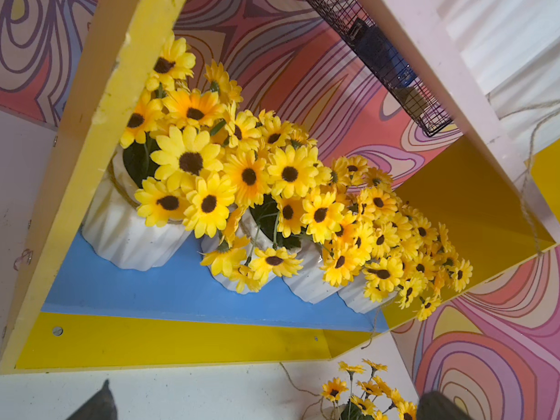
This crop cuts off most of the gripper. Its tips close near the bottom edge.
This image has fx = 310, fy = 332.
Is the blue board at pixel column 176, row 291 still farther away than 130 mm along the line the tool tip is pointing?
Yes.
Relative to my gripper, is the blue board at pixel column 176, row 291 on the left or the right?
For the blue board at pixel column 176, row 291, it's left.
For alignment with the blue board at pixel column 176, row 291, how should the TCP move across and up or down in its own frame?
The gripper should go 85 mm to the left and 92 mm down.
